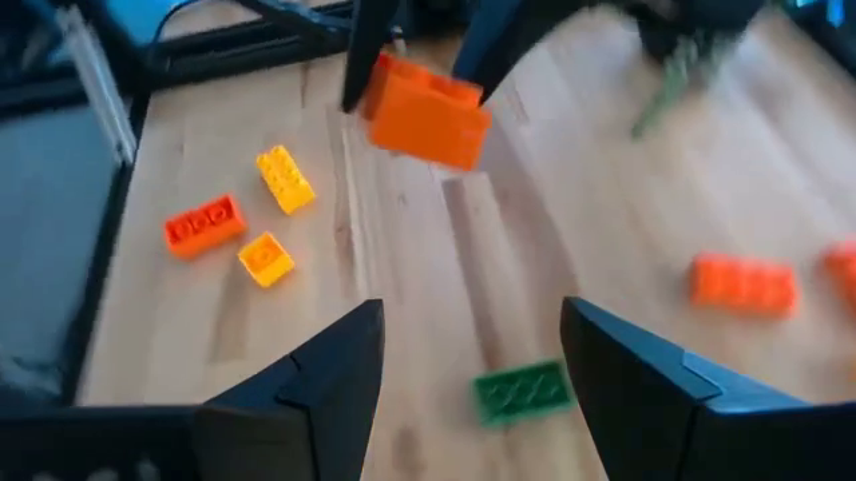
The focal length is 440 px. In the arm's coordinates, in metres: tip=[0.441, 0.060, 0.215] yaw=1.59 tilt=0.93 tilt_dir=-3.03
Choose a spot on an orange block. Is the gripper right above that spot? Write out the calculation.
Orange block: pixel (201, 227)
Where the gripper would land: (491, 441)
Error right in the image ≈ -0.244 m
Error up in the image ≈ 0.171 m
Image right, in the arm's axes = (cos(yaw), sin(yaw)) = (cos(1.59), sin(1.59)) = (-0.019, 1.000)
Image up, in the arm's axes = (-sin(yaw), cos(yaw)) = (-1.000, -0.019)
Move = error right × image right + error up × image up = -0.244 × (-0.019, 1.000) + 0.171 × (-1.000, -0.019) = (-0.166, -0.247) m
Goal = tip + move = (0.441, 0.060) + (-0.166, -0.247) = (0.275, -0.187) m
Distance to move = √((-0.166)² + (-0.247)²) = 0.298 m
Lined up (within 0.02 m)? 0.298 ≥ 0.02, so no
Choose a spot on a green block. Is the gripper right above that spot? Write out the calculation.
Green block: pixel (522, 393)
Where the gripper would land: (491, 441)
Error right in the image ≈ 0.023 m
Error up in the image ≈ 0.028 m
Image right, in the arm's axes = (cos(yaw), sin(yaw)) = (cos(1.59), sin(1.59)) = (-0.019, 1.000)
Image up, in the arm's axes = (-sin(yaw), cos(yaw)) = (-1.000, -0.019)
Move = error right × image right + error up × image up = 0.023 × (-0.019, 1.000) + 0.028 × (-1.000, -0.019) = (-0.028, 0.022) m
Goal = tip + move = (0.441, 0.060) + (-0.028, 0.022) = (0.413, 0.082) m
Distance to move = √((-0.028)² + 0.022²) = 0.036 m
Lined up (within 0.02 m)? 0.036 ≥ 0.02, so no
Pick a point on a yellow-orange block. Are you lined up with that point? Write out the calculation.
Yellow-orange block: pixel (262, 255)
Where the gripper would land: (491, 441)
Error right in the image ≈ -0.180 m
Error up in the image ≈ 0.140 m
Image right, in the arm's axes = (cos(yaw), sin(yaw)) = (cos(1.59), sin(1.59)) = (-0.019, 1.000)
Image up, in the arm's axes = (-sin(yaw), cos(yaw)) = (-1.000, -0.019)
Move = error right × image right + error up × image up = -0.180 × (-0.019, 1.000) + 0.140 × (-1.000, -0.019) = (-0.137, -0.183) m
Goal = tip + move = (0.441, 0.060) + (-0.137, -0.183) = (0.304, -0.123) m
Distance to move = √((-0.137)² + (-0.183)²) = 0.229 m
Lined up (within 0.02 m)? 0.229 ≥ 0.02, so no
